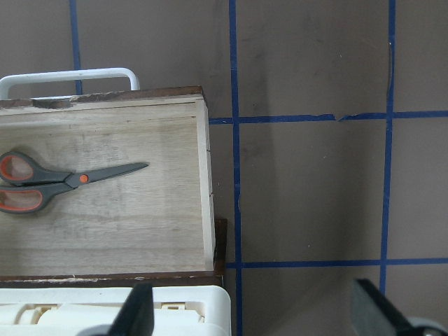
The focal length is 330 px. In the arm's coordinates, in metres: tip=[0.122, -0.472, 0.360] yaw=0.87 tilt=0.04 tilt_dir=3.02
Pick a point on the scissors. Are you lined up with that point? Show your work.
Scissors: at (38, 185)
Where the gripper would land: (239, 188)
Gap right in the picture: about -0.251 m
Gap up in the picture: about 0.025 m
Picture right, in the arm's axes = (cos(yaw), sin(yaw)) = (cos(0.87), sin(0.87)) = (0.645, 0.764)
Picture up, in the arm's axes = (-sin(yaw), cos(yaw)) = (-0.764, 0.645)
Move = gap right * picture right + gap up * picture up = -0.251 * (0.645, 0.764) + 0.025 * (-0.764, 0.645) = (-0.181, -0.176) m
Goal = tip + move = (0.122, -0.472) + (-0.181, -0.176) = (-0.059, -0.648) m
Length of the move = sqrt((-0.181)^2 + (-0.176)^2) = 0.252 m
Lined up (within 0.02 m)? 0.252 >= 0.02, so no
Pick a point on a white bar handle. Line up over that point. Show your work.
White bar handle: at (15, 80)
Where the gripper would land: (239, 188)
Gap right in the picture: about -0.257 m
Gap up in the picture: about 0.150 m
Picture right, in the arm's axes = (cos(yaw), sin(yaw)) = (cos(0.87), sin(0.87)) = (0.645, 0.764)
Picture up, in the arm's axes = (-sin(yaw), cos(yaw)) = (-0.764, 0.645)
Move = gap right * picture right + gap up * picture up = -0.257 * (0.645, 0.764) + 0.150 * (-0.764, 0.645) = (-0.280, -0.100) m
Goal = tip + move = (0.122, -0.472) + (-0.280, -0.100) = (-0.158, -0.572) m
Length of the move = sqrt((-0.280)^2 + (-0.100)^2) = 0.297 m
Already lined up (within 0.02 m)? 0.297 >= 0.02, so no
